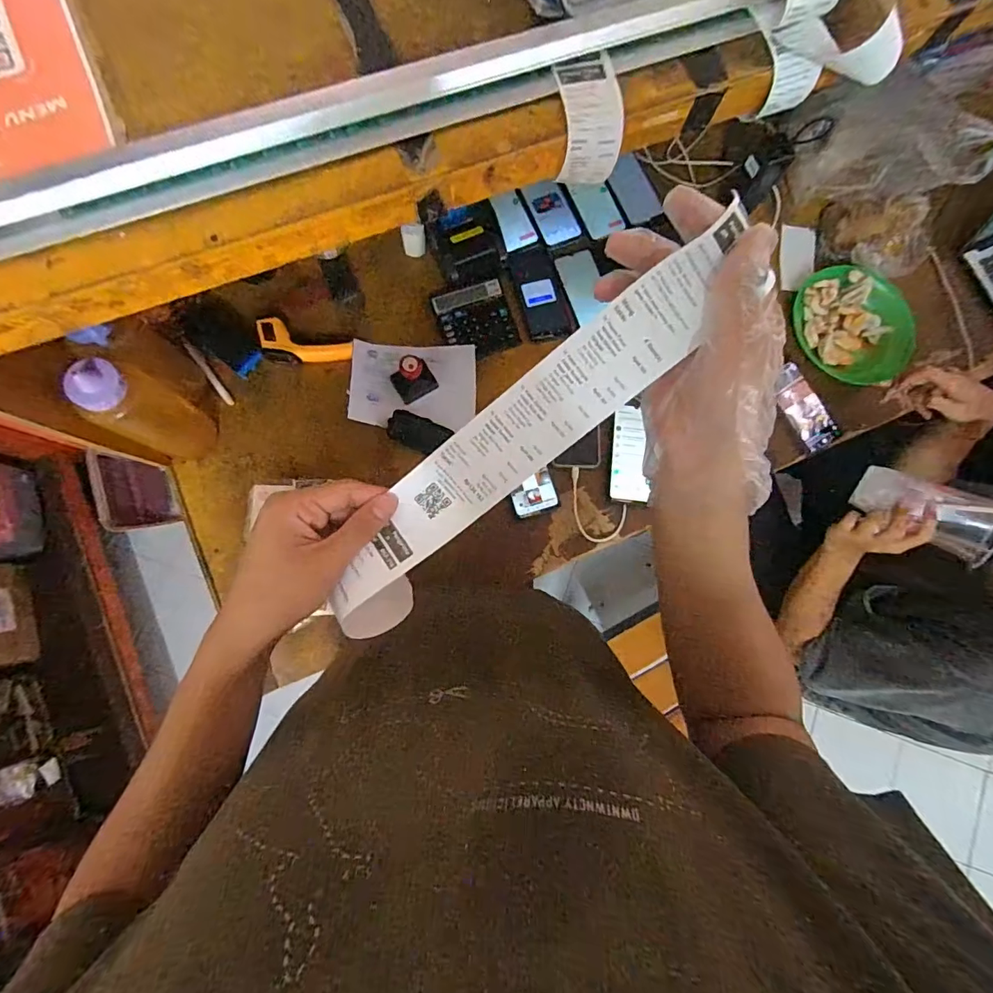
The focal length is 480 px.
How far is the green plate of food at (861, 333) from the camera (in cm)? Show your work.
Edges: (791, 326), (915, 326)
Physical size parallel to the image plane ~ 21.7 cm
Size in pixels = 915 - 791 = 124 px
Distance = focal length * physical size / size in pixels = 480 * 21.7 / 124 = 84.0 cm
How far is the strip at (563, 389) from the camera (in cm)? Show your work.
Edges: (334, 612), (745, 229)
Physical size parallel to the image plane ~ 37.5 cm
Size in pixels = sqrt((745 - 334)**2 + (612 - 229)**2) = 562 px
Distance = focal length * physical size / size in pixels = 480 * 37.5 / 562 = 32.0 cm
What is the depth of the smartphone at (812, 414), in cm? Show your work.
Edges: (784, 364), (832, 445)
Physical size parallel to the image plane ~ 16.4 cm
Size in pixels = sqrt((832 - 784)**2 + (445 - 364)**2) = 94 px
Distance = focal length * physical size / size in pixels = 480 * 16.4 / 94 = 83.7 cm
